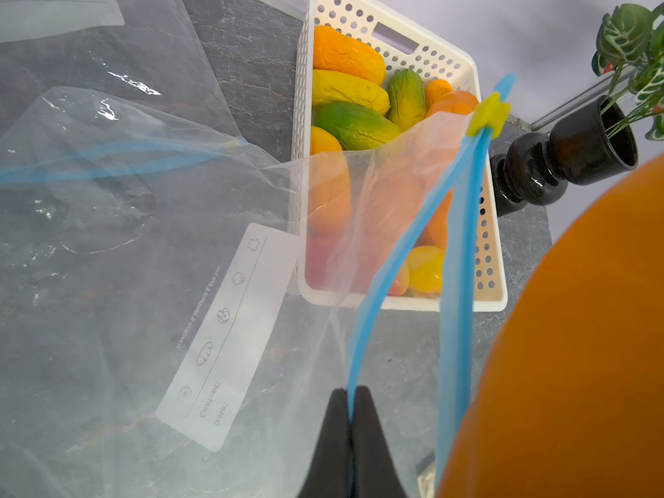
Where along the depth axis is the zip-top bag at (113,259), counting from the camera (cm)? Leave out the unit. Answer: 24.7
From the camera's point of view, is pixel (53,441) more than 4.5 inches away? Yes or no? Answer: yes
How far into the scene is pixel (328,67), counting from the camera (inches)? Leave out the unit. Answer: 13.3
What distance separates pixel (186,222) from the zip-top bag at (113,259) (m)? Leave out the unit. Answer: 0.064
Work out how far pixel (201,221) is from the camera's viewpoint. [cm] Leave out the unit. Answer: 28.1
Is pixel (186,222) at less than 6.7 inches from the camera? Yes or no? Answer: no
